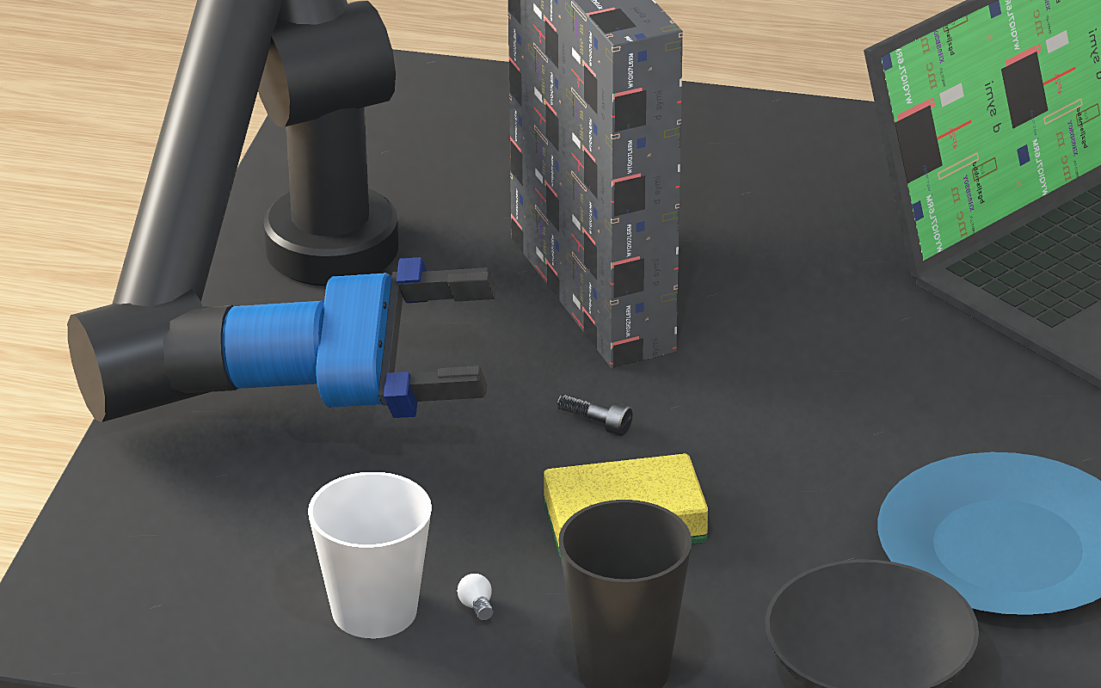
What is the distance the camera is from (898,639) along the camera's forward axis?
89.13 inches

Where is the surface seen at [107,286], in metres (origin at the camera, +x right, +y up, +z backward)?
(-0.535, 0.069, -3.993)

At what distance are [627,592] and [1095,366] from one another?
53.4 cm

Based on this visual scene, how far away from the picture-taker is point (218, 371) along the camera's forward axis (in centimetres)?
240.3

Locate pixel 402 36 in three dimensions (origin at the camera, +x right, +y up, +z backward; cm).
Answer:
(-20.0, 41.7, -448.9)

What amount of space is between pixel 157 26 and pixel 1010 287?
2.149 meters

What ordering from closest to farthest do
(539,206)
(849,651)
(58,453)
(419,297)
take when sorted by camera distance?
(849,651) → (419,297) → (539,206) → (58,453)

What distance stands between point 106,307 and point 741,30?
2.186 m

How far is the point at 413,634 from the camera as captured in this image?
2.278 m

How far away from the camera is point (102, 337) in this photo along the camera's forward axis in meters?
2.397

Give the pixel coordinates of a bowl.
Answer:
[870, 627]

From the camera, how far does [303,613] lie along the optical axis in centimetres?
229.7

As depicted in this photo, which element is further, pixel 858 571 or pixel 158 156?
pixel 158 156

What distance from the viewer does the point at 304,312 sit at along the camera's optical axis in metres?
2.396

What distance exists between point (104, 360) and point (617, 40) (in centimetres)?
43.6

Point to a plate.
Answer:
[1000,531]

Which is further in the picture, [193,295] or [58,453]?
[58,453]

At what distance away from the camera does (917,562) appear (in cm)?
232.0

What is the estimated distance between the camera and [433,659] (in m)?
2.256
